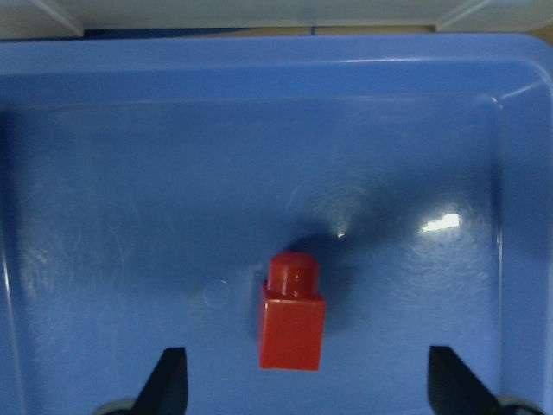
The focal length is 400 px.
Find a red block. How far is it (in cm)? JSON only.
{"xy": [292, 304], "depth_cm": 20.7}
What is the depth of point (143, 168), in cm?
22.1
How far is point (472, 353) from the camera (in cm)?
25.3
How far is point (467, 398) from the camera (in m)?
0.115
